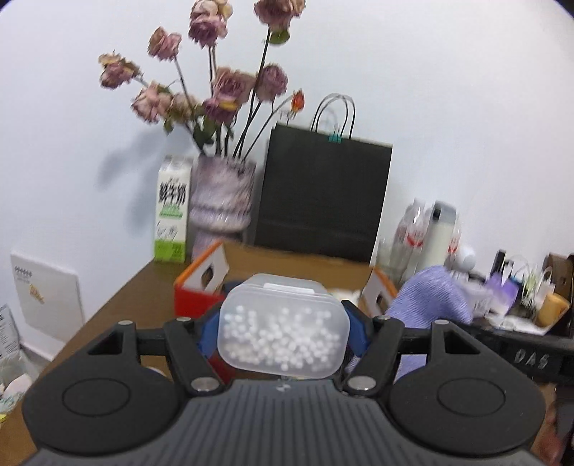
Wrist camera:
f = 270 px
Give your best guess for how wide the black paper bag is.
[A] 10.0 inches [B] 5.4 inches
A
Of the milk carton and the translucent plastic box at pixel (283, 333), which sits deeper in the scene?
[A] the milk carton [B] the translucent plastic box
A
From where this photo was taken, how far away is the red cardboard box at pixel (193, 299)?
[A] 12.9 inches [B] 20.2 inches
A
